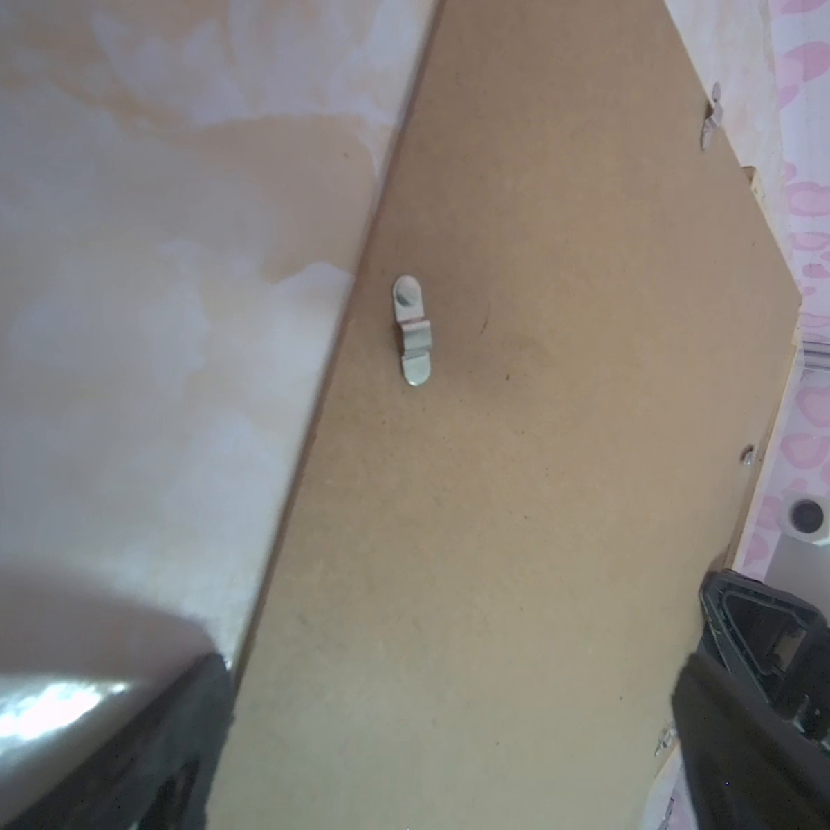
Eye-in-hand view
Query: distance left right from fingers to the plain brown backing board @ (521, 433) (millimetres)? Answer in a sentence.
Result: The left/right gap between the gripper fingers and the plain brown backing board @ (521, 433) measures 26 mm to the right.
Query: How far is the plain brown backing board @ (521, 433) displaced vertically from the end effector's aim, in the end effector frame (millimetres)? Answer in a sentence.
Result: In the gripper frame, the vertical correction needed to align with the plain brown backing board @ (521, 433) is 14 mm up.
Query: Approach-axis distance from fingertips to the plain brown backing board @ (521, 433), please. Report lengths in millimetres. Answer in a sentence.
Result: The fingertips would draw level with the plain brown backing board @ (521, 433) after a forward move of 73 mm.
